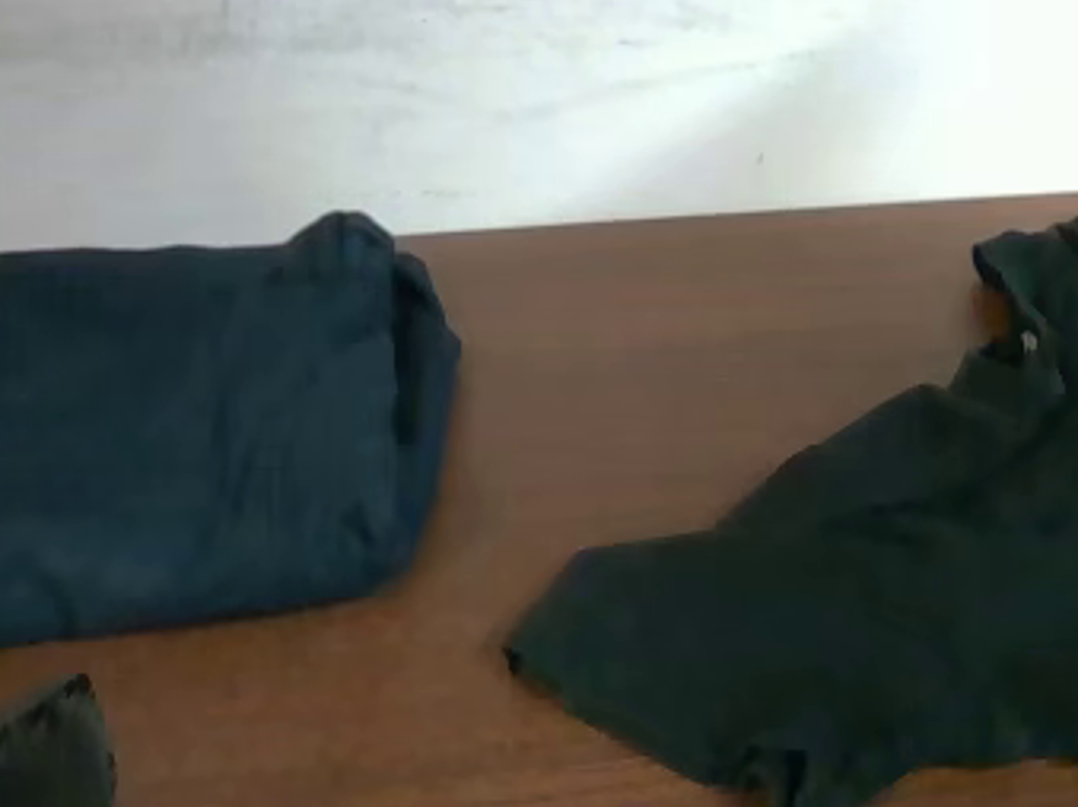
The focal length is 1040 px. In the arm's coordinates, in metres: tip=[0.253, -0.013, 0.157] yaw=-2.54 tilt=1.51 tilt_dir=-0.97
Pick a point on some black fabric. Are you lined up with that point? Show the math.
Black fabric: pixel (122, 446)
Going straight down, the gripper lands: below the picture
Error right in the picture ≈ -0.182 m
Error up in the picture ≈ 0.240 m
Picture right, in the arm's axes = (cos(yaw), sin(yaw)) = (cos(-2.54), sin(-2.54)) = (-0.824, -0.566)
Picture up, in the arm's axes = (-sin(yaw), cos(yaw)) = (0.566, -0.824)
Move = error right · picture right + error up · picture up = -0.182 · (-0.824, -0.566) + 0.240 · (0.566, -0.824) = (0.286, -0.095) m
Goal = tip + move = (0.253, -0.013) + (0.286, -0.095) = (0.539, -0.108) m
Distance to move = √(0.286² + (-0.095)²) = 0.301 m
Lined up (within 0.02 m)? 0.301 ≥ 0.02, so no
